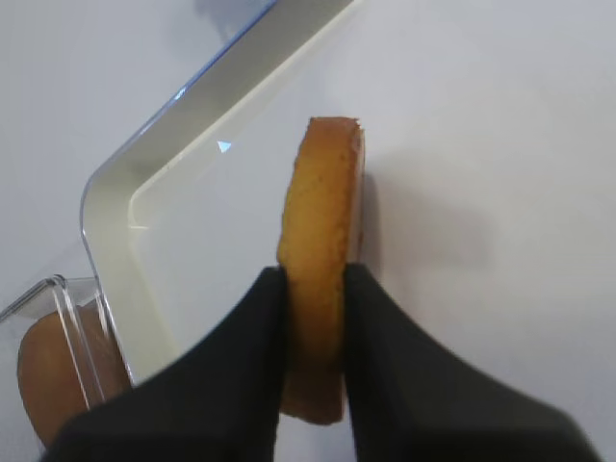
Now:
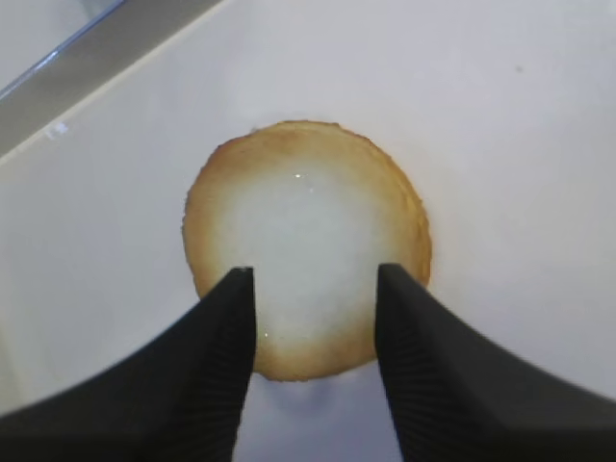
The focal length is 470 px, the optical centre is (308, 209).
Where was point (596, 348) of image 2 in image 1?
out of view
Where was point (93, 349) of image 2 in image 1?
hidden
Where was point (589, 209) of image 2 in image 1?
out of view
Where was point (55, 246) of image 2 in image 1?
[206, 251]
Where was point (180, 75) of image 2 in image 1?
[314, 81]
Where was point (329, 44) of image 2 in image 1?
[472, 29]
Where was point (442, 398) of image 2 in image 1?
on the gripper
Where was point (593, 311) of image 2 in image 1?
out of view
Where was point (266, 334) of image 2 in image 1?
hidden
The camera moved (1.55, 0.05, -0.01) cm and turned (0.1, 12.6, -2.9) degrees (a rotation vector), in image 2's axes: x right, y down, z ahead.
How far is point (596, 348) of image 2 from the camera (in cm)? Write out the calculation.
In image 1: out of view, so can't triangulate
Estimated depth ≈ 15.3 cm
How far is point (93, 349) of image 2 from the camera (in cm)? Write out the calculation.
In image 1: hidden, so can't triangulate
Estimated depth ≈ 22.3 cm
